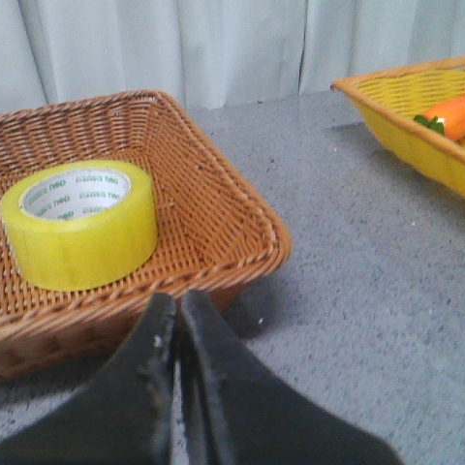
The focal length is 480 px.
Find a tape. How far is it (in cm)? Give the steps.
Position in the image: (79, 220)
Edges: (9, 239), (154, 210)
Size in the image = √((154 - 9)² + (239 - 210)²) = 148 px
True size ≈ 10.1 cm
Depth = focal length · true size / size in the image = 480 · 10.1 / 148 = 32.8 cm
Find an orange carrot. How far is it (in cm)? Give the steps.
Position in the image: (458, 113)
Edges: (448, 101), (462, 137)
Size in the image = √((462 - 448)² + (137 - 101)²) = 39 px
True size ≈ 3.9 cm
Depth = focal length · true size / size in the image = 480 · 3.9 / 39 = 48.0 cm
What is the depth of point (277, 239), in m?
0.274
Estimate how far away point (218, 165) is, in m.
0.358
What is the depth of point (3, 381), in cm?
28.6
